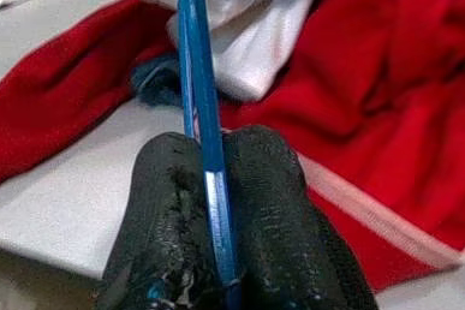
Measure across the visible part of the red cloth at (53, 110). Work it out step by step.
Actual size ≈ 7.6 cm
Opposite edges: (18, 63), (75, 139)
Apparent size = √((75 − 18)² + (139 − 63)²) = 95 px
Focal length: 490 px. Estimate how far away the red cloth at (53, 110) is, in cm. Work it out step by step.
Distance from the camera = focal length × actual size ÷ apparent size = 490 × 7.6 ÷ 95 = 39.2 cm
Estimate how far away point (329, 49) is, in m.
0.296
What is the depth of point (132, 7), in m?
0.385
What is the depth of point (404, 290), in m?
0.215
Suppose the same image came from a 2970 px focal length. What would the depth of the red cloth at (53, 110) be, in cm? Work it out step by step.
Distance from the camera = focal length × actual size ÷ apparent size = 2970 × 7.6 ÷ 95 = 237.6 cm
